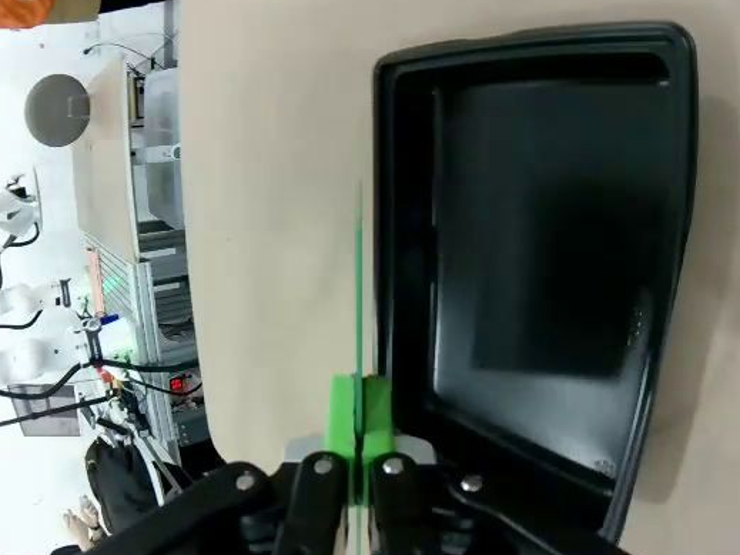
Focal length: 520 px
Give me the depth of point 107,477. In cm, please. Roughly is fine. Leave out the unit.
144
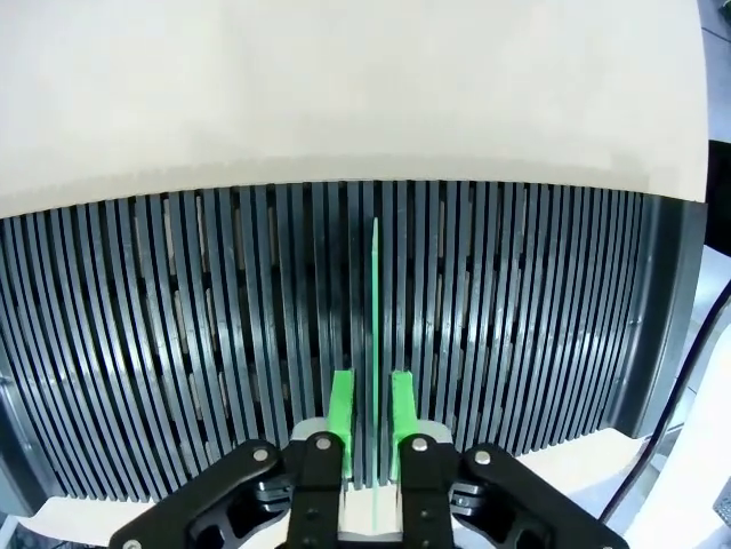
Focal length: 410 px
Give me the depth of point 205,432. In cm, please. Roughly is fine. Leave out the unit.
20
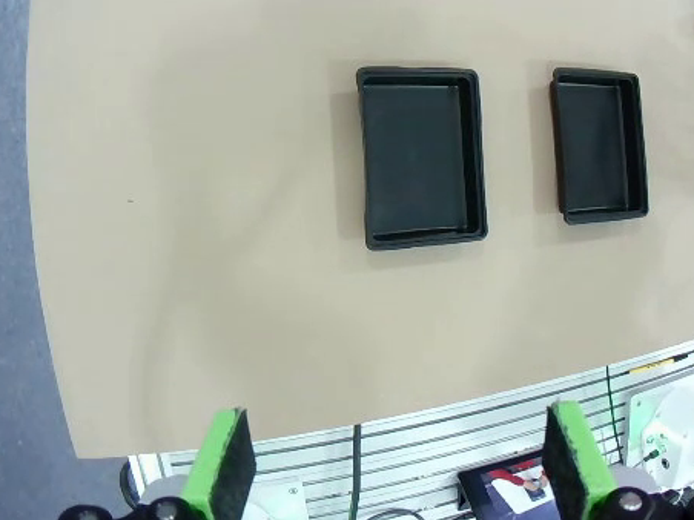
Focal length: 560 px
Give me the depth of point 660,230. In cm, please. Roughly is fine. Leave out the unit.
69
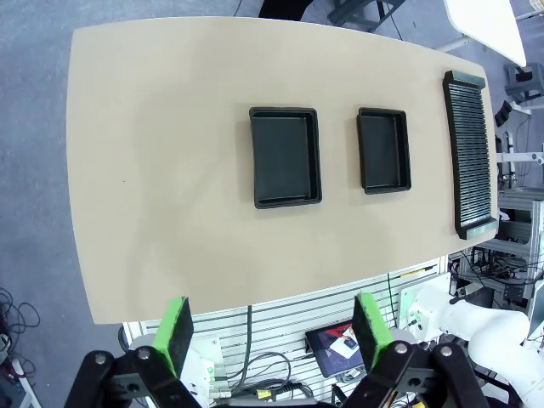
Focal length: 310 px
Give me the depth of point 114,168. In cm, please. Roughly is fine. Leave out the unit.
51
